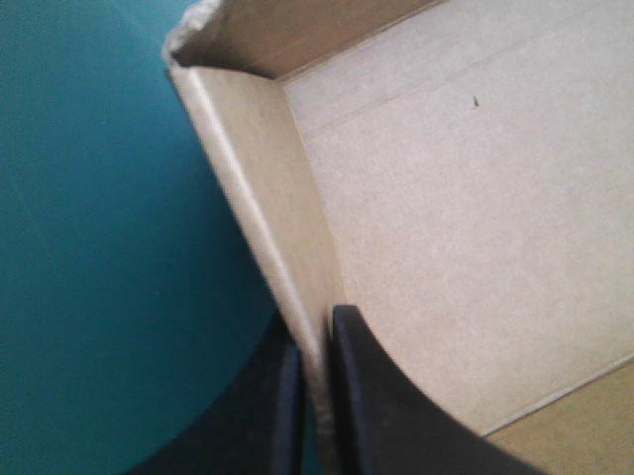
The actual distance between point x=619, y=146 and point x=493, y=305 is close to 7.7 cm.
The distance from the camera to point x=110, y=303 is 19.2 cm.
Looking through the camera, point x=69, y=48 is about 17.7 cm away.
The Euclidean distance from point x=69, y=48 to point x=235, y=350 measures 12.9 cm.
